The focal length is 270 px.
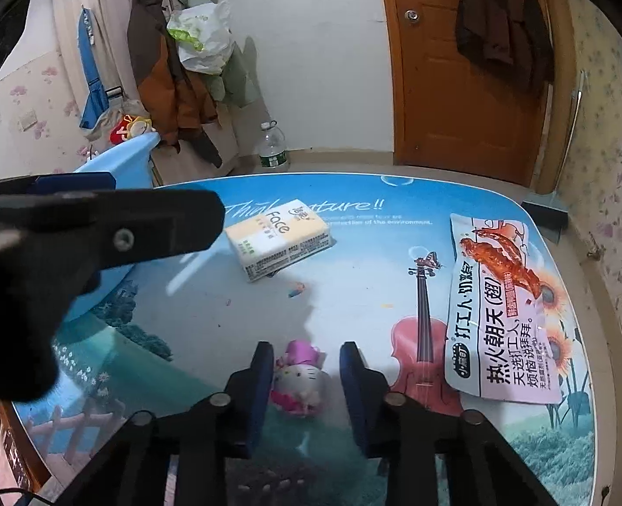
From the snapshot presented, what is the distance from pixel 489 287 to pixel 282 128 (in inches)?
62.45

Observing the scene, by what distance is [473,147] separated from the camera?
1.204m

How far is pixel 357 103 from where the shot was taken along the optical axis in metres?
1.273

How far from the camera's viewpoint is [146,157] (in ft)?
0.614

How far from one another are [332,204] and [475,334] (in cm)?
15.9

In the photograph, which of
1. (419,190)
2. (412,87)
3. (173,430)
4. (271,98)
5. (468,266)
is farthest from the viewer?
(271,98)

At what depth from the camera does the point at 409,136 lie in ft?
4.270

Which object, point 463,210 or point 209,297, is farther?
point 463,210

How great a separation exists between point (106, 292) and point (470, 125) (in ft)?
5.189

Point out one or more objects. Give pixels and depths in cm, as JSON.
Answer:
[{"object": "small pink Hello Kitty toy", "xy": [298, 383], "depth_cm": 9.8}, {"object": "snack bag", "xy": [499, 311], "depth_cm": 12.3}]

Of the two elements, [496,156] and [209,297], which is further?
[496,156]

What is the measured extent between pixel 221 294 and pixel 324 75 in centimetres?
143.1

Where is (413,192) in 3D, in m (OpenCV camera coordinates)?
(0.096, -0.059, 0.235)

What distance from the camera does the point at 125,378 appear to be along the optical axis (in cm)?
12.3

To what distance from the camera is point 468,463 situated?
38 mm

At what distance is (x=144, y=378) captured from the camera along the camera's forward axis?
0.123 metres

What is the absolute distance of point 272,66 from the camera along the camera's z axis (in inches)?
47.58

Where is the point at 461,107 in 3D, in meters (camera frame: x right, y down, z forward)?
(0.785, -0.782, 1.081)
